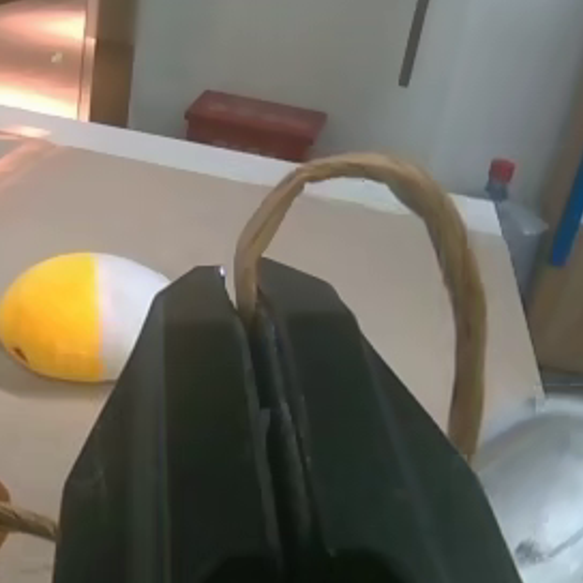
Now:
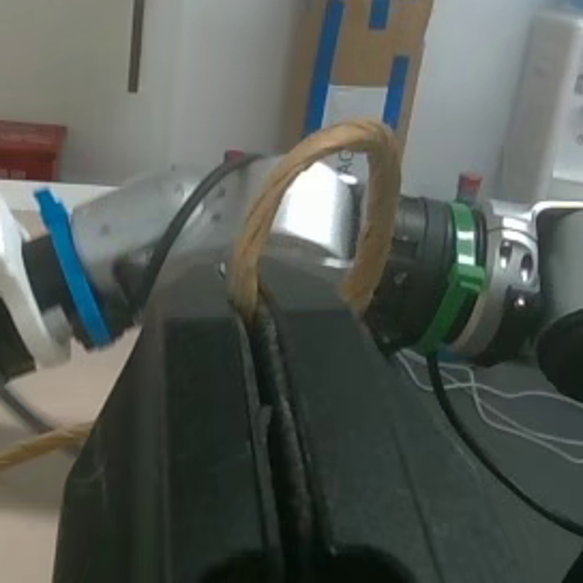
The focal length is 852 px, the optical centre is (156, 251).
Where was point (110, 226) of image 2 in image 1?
moved
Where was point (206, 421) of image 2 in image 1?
on the gripper
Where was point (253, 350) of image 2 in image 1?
on the gripper
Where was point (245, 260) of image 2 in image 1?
on the gripper
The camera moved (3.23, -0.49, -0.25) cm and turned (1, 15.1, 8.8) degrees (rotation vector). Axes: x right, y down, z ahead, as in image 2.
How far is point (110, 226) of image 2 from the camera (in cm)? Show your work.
Match in image 1: it moved, so can't triangulate
Depth by eye ≈ 34.6 cm
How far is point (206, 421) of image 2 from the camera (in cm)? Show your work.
Match in image 1: it moves with the camera, so can't triangulate
Depth by eye ≈ 6.4 cm
